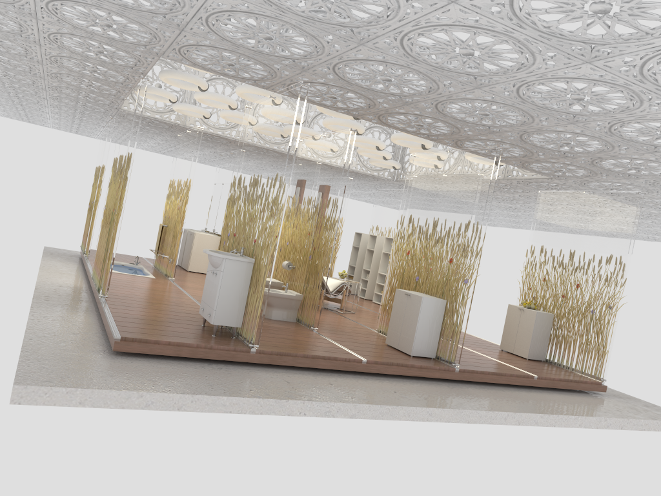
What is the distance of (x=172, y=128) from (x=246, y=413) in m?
8.55

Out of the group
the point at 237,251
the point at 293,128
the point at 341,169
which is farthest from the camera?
the point at 341,169

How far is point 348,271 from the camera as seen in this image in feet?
45.4

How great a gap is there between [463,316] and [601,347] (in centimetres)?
250

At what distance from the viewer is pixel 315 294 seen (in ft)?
24.0

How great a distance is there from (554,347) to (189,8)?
22.3ft

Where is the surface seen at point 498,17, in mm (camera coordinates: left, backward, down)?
(-1087, -3700, -1487)

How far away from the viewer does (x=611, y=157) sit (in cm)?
688

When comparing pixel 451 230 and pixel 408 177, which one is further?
pixel 408 177

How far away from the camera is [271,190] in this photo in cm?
569

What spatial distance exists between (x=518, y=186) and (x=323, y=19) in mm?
7087

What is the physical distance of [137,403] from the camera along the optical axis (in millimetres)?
4132

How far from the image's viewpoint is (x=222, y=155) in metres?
12.8

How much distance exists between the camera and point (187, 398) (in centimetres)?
429

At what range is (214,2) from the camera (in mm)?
4431

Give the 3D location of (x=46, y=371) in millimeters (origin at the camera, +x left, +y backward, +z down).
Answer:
(2076, -4190, 900)

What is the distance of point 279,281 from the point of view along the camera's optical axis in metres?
8.31

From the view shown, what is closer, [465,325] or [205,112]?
[465,325]

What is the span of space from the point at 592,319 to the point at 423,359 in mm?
2838

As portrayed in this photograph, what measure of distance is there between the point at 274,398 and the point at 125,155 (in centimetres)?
361

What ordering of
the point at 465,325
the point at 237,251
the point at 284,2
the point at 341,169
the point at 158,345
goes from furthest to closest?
1. the point at 341,169
2. the point at 465,325
3. the point at 237,251
4. the point at 158,345
5. the point at 284,2

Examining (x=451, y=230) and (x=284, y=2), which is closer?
(x=284, y=2)

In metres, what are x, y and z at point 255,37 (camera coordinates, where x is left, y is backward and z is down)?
(0.66, -5.03, -1.85)
